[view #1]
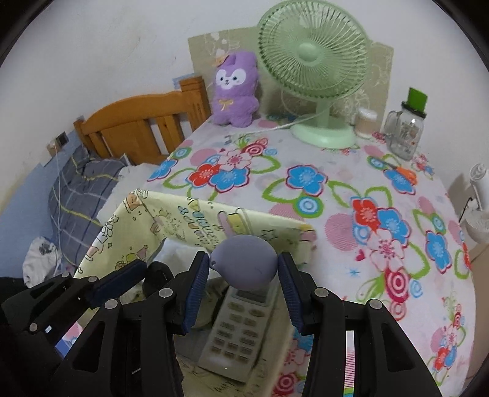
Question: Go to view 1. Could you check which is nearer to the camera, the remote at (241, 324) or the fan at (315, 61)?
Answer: remote

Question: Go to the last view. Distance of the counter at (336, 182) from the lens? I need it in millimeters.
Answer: 303

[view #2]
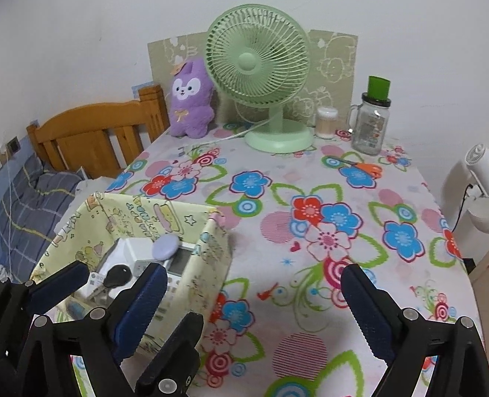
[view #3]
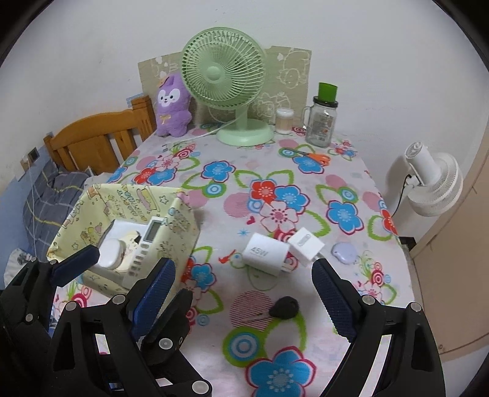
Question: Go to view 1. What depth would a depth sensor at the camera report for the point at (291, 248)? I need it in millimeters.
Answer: 162

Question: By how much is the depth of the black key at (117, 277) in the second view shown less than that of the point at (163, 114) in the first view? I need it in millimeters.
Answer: 364

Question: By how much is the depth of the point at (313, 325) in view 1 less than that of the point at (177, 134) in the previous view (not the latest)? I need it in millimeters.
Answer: 541

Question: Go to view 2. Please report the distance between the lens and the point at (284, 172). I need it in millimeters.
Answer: 441

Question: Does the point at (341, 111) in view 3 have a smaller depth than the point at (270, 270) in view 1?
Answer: no

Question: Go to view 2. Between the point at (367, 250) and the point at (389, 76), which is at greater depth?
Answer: point at (389, 76)

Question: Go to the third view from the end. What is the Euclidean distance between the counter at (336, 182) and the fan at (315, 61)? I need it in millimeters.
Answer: 216

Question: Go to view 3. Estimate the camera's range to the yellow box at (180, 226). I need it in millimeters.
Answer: 230

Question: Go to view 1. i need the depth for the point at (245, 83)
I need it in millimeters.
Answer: 402

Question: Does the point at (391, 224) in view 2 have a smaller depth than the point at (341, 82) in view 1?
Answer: no

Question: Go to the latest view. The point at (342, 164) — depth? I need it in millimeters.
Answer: 438

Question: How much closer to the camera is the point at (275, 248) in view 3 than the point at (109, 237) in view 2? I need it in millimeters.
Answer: 44

